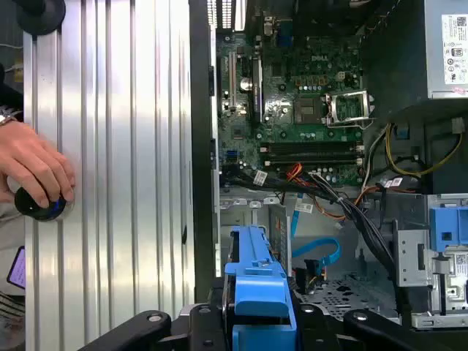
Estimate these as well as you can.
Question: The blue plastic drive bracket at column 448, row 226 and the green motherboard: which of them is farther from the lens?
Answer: green motherboard

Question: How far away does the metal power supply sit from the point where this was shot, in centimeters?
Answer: 33.7

